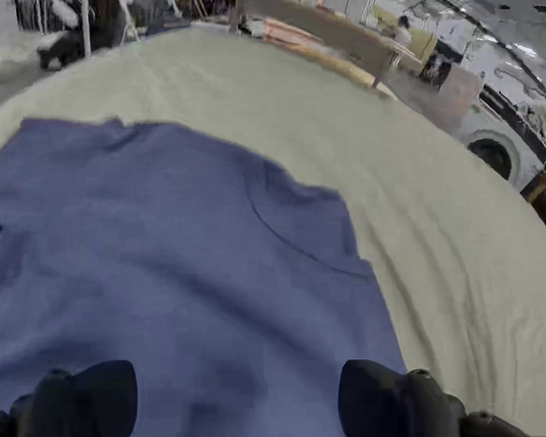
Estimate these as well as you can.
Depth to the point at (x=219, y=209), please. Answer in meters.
0.226 meters or so.

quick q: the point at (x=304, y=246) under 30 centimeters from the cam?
yep

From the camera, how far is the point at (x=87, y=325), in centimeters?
Its depth is about 12.5 centimeters.

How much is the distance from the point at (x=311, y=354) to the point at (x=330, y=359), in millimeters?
16 millimeters or so.

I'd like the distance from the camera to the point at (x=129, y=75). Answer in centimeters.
I'd say 36.1 centimeters.

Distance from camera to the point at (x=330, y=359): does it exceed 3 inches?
yep

